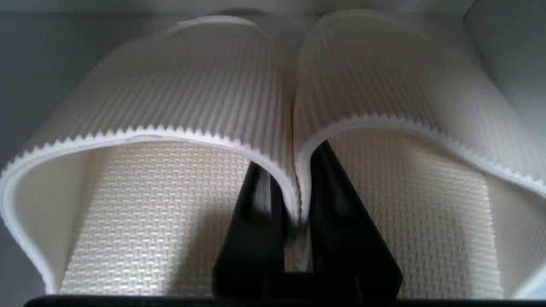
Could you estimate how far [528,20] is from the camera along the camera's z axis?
147 mm

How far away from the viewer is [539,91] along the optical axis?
140 mm

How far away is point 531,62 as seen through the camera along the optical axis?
0.14m

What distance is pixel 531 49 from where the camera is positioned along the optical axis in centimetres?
14.5

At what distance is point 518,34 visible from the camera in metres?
0.15
